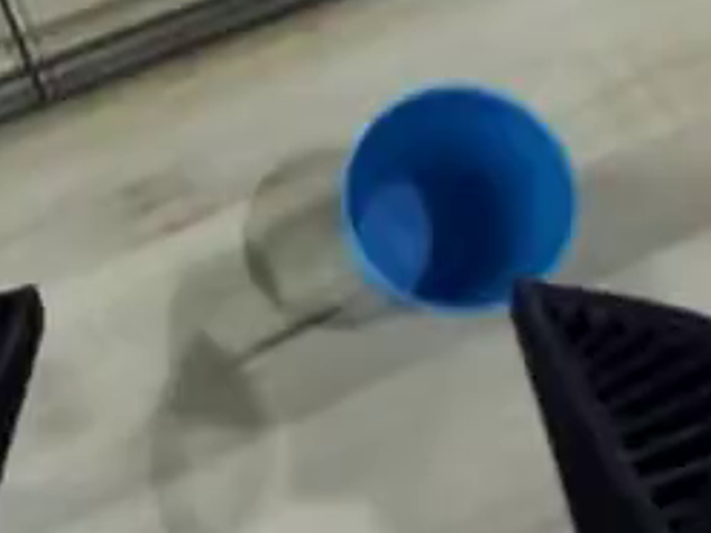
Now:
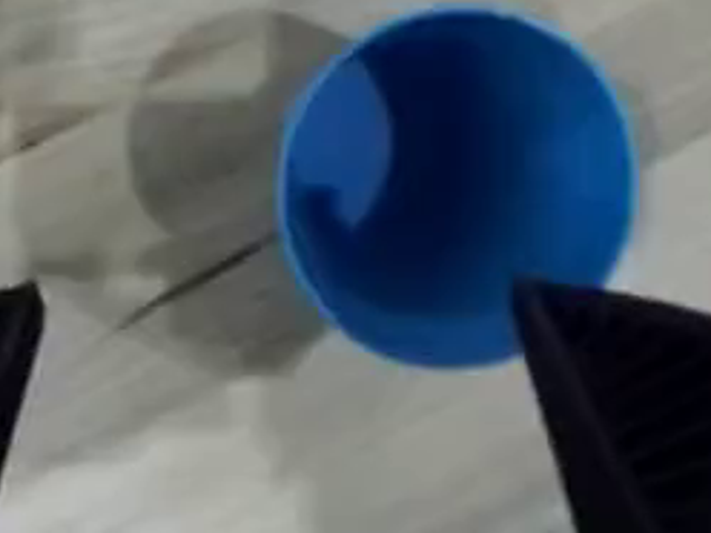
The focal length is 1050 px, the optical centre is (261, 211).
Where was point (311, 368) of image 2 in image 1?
[370, 410]
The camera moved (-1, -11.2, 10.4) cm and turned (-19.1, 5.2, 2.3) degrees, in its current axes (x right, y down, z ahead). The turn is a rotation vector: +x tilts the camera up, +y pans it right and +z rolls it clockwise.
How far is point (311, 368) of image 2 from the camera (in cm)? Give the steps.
Match in image 1: (370, 410)
Lens distortion: small
Without the rotation = (370, 410) rotated by (19.1, -5.2, -2.3) degrees = (274, 54)
Parallax in y = 54 - 368 = -314 px
Pixels from centre = 54 - 211 = -157 px
Depth = (focal length · move down - pixels from centre · move ahead) / parallax = (1050 · (-11.2) - (-157) · 10.4) / (-314) = (-11760 - (-1632.8)) / (-314) = -10127.2 / (-314) = 32.3 cm
